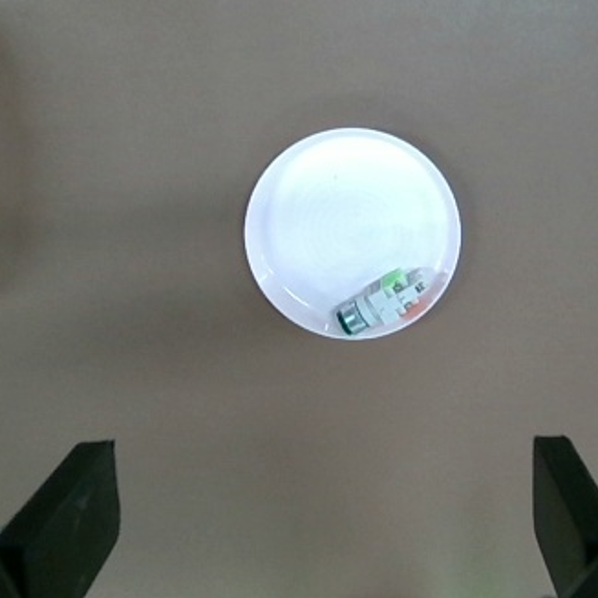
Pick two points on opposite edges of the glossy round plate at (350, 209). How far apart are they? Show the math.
True span ≈ 18.4 cm
Opposite edges: (245, 234), (459, 234)
Apparent span = 459 - 245 = 214 px
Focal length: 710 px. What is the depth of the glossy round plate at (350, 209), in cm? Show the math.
Depth = focal length * true span / apparent span = 710 * 18.4 / 214 = 61.0 cm
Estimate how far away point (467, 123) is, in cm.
60.5
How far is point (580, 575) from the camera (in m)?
0.12
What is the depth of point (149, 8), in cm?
59.5
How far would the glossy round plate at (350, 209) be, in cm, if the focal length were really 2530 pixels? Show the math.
Depth = focal length * true span / apparent span = 2530 * 18.4 / 214 = 217.5 cm
